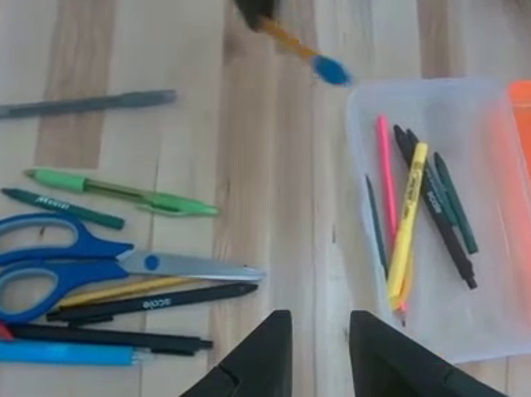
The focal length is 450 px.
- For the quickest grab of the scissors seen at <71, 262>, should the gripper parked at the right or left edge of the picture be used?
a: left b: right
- a
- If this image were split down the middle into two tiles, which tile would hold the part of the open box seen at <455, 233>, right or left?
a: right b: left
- a
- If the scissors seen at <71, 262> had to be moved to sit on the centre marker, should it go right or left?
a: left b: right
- b
